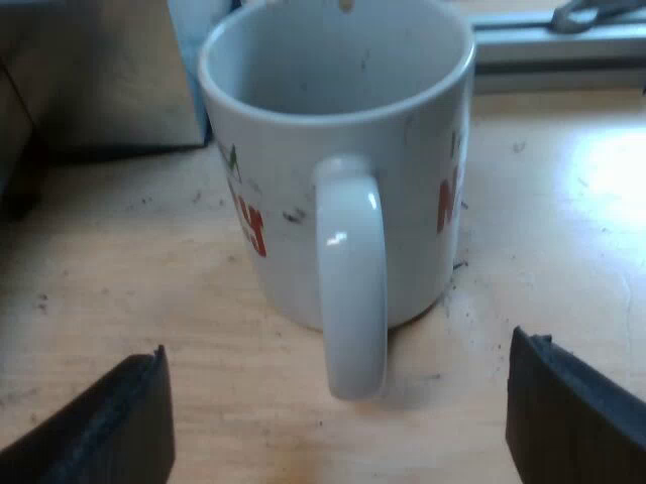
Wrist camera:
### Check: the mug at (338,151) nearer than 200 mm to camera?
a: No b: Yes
b

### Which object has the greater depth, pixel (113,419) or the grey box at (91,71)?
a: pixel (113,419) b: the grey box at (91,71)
b

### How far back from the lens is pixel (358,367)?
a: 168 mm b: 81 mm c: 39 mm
a

